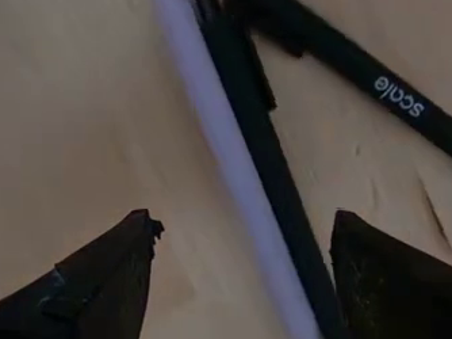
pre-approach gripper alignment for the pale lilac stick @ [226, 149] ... left by 0.000 m, up by 0.003 m
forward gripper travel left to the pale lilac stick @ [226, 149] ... 0.045 m
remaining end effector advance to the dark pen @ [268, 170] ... 0.042 m
